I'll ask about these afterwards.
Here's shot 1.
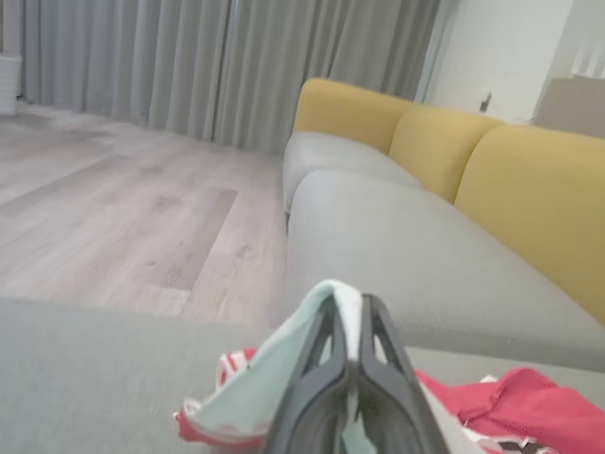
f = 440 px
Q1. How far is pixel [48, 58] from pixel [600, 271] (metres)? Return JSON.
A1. {"estimate_m": 3.93}

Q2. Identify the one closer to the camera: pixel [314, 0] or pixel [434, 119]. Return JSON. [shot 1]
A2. {"estimate": "pixel [434, 119]"}

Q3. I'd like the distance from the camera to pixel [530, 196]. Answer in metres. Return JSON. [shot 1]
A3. {"estimate_m": 1.16}

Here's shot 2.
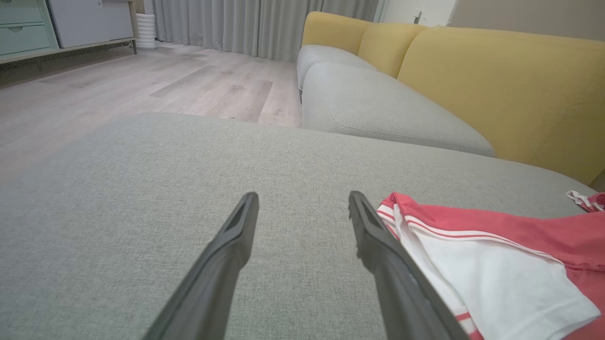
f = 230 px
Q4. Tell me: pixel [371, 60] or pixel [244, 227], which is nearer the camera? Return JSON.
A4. {"estimate": "pixel [244, 227]"}

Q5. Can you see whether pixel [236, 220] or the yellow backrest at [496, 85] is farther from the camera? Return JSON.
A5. {"estimate": "yellow backrest at [496, 85]"}

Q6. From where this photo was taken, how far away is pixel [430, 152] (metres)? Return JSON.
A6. {"estimate_m": 0.46}

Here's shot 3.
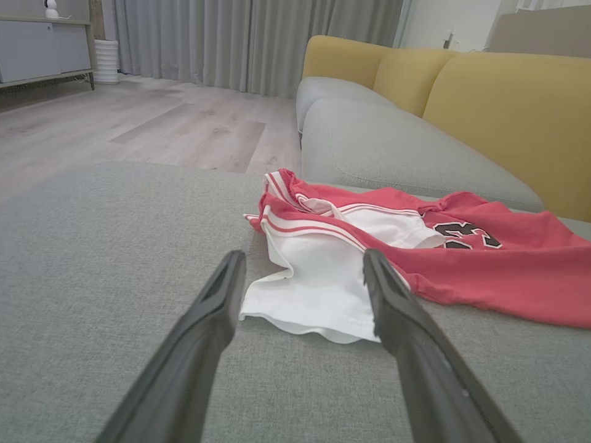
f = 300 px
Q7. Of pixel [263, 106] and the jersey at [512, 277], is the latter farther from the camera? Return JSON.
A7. {"estimate": false}

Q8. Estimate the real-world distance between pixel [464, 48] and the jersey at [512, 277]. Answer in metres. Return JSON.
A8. {"estimate_m": 2.08}

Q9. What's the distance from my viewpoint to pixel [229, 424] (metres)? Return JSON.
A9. {"estimate_m": 0.17}

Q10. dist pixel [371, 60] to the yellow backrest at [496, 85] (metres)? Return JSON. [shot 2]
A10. {"estimate_m": 1.48}

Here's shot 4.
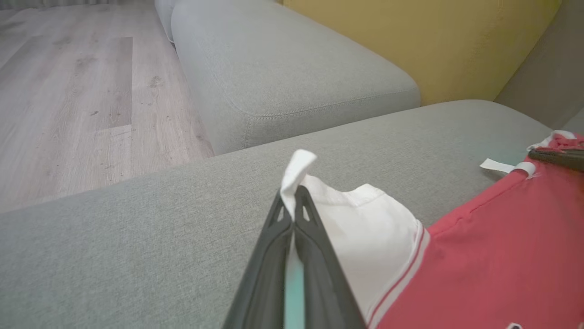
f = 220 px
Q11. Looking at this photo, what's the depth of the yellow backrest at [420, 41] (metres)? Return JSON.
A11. {"estimate_m": 0.62}

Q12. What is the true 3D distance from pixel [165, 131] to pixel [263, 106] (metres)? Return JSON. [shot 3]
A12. {"estimate_m": 1.36}

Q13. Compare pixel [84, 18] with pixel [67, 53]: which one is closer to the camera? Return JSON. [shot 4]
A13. {"estimate": "pixel [67, 53]"}

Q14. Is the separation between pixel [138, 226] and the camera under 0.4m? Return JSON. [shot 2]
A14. {"estimate": true}

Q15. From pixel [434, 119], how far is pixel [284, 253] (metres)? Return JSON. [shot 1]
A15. {"estimate_m": 1.02}

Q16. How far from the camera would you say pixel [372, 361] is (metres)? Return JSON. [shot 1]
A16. {"estimate_m": 0.08}

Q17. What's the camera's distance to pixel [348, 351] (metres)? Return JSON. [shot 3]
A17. {"estimate_m": 0.21}

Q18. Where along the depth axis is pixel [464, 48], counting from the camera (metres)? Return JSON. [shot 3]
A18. {"estimate_m": 1.83}

